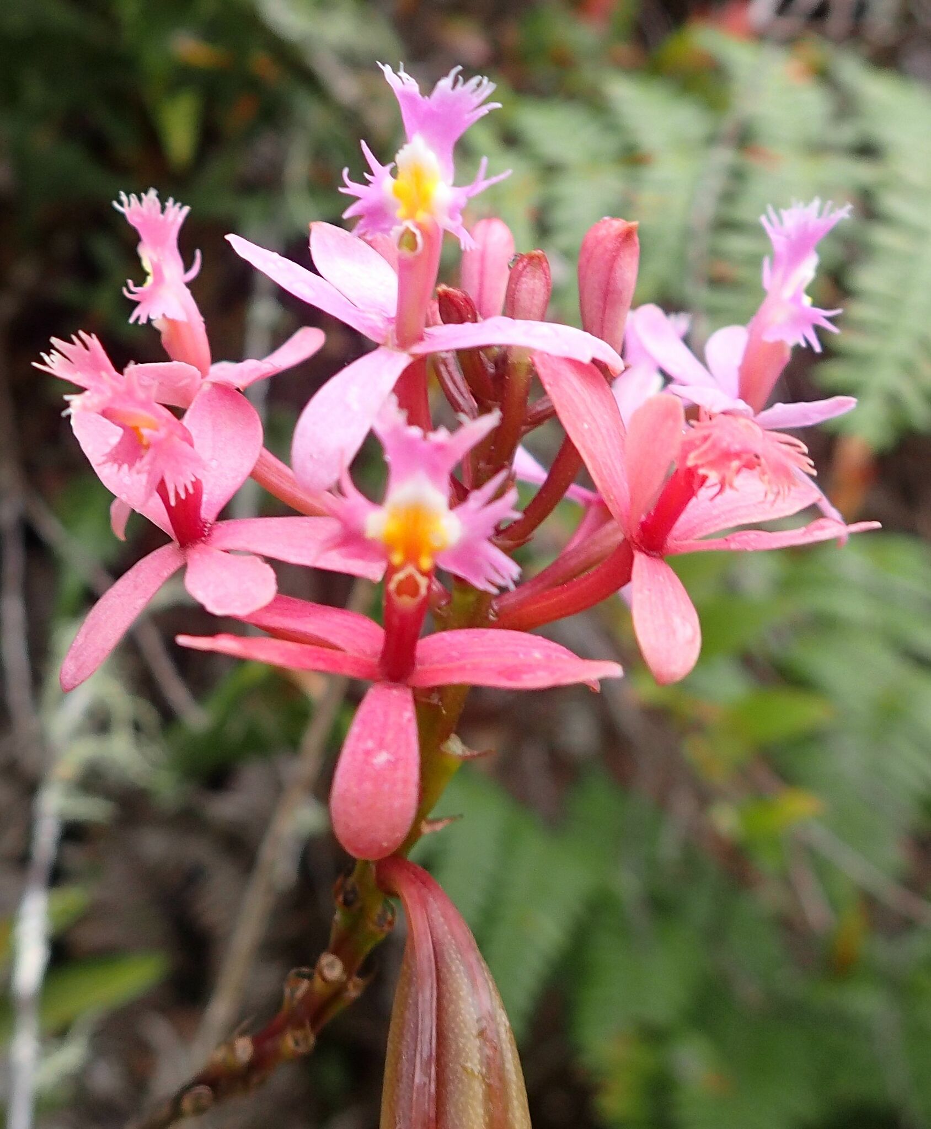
the unopened flower bud at (608, 278) depth value: 107 millimetres
camera depth of the pink orchid flower at (391, 704): 94 millimetres
viewer distance to the orchid petal at (503, 662): 92 millimetres
est. distance the orchid petal at (503, 662) to the unopened flower bud at (608, 278): 32 millimetres
the fringed orchid lip at (745, 453) z distance from camera: 103 millimetres
the spot at (439, 767) camera distance: 103 millimetres
the spot at (350, 774) depth (from camera): 90 millimetres
the spot at (458, 612) z-depth: 105 millimetres
